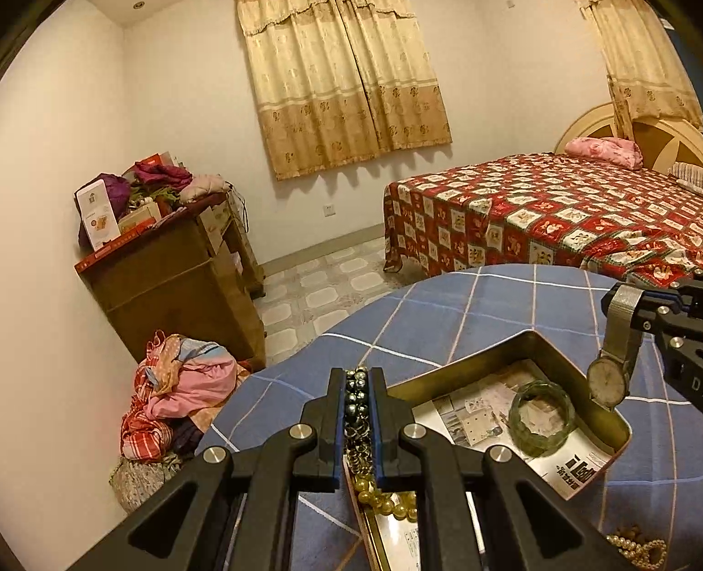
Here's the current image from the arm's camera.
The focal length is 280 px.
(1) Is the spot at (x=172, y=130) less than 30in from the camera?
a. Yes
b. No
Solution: b
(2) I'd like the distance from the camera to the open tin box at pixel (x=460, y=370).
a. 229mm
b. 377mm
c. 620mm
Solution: a
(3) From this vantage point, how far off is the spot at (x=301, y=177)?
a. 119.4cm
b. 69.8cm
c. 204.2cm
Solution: c
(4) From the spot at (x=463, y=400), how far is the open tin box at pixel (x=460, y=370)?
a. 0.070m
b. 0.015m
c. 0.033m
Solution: c
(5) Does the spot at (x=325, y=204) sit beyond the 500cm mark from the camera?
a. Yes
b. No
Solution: b
